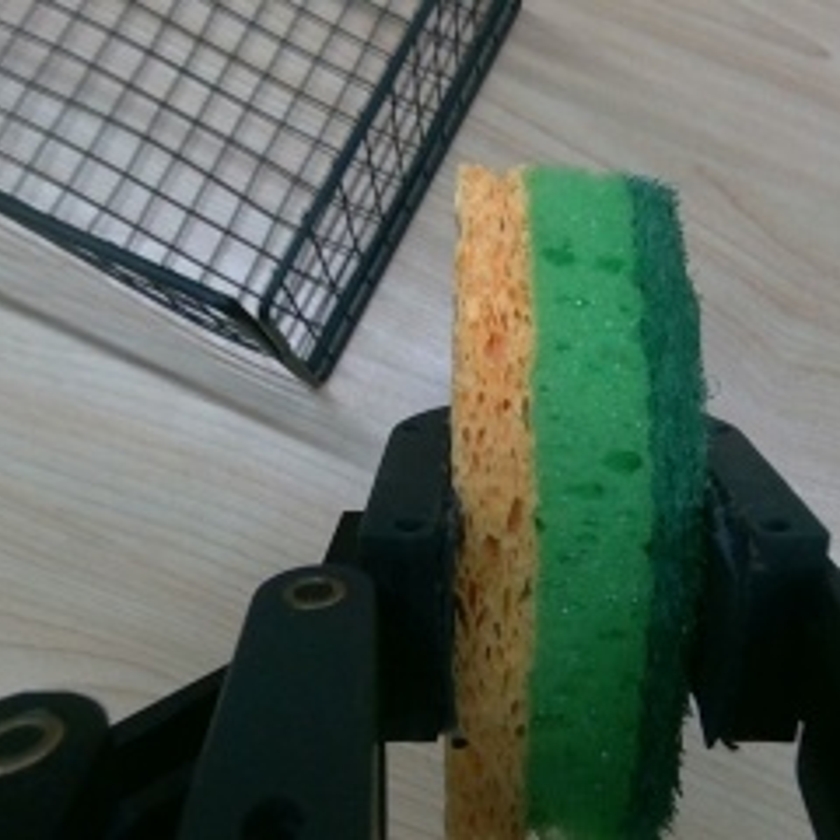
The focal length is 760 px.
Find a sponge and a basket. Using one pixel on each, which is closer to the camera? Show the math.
Sponge: pixel (575, 383), depth: about 7.8 cm
Basket: pixel (204, 138), depth: about 23.7 cm
Depths: 7.8 < 23.7
Answer: sponge
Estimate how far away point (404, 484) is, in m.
0.09
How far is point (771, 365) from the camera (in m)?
0.23
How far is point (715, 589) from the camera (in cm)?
8.0
